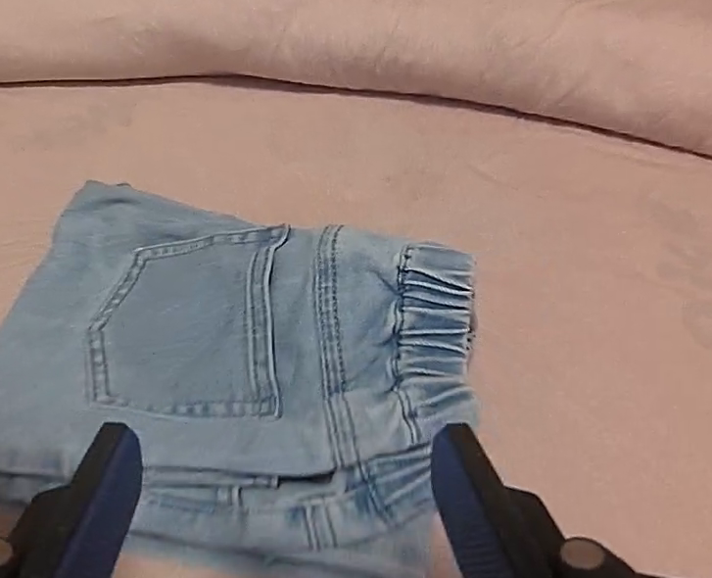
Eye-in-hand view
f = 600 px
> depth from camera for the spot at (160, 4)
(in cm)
Around 40.3 centimeters
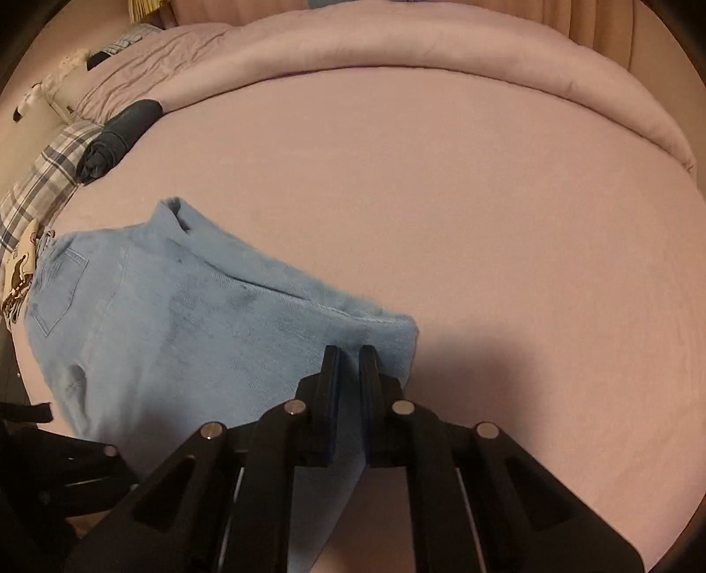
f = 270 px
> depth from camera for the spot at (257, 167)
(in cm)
Around 20.9 centimeters
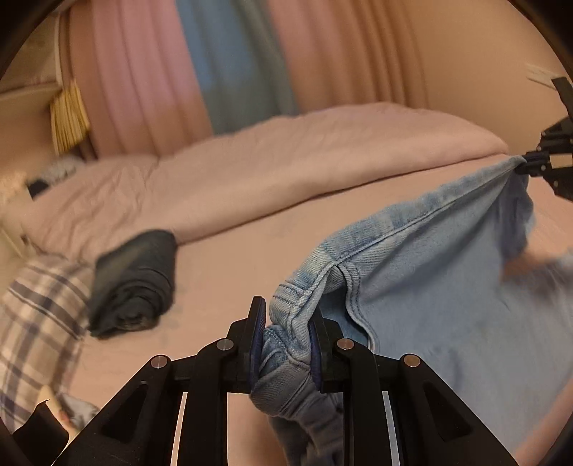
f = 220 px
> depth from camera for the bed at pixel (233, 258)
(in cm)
Around 34.9 centimeters
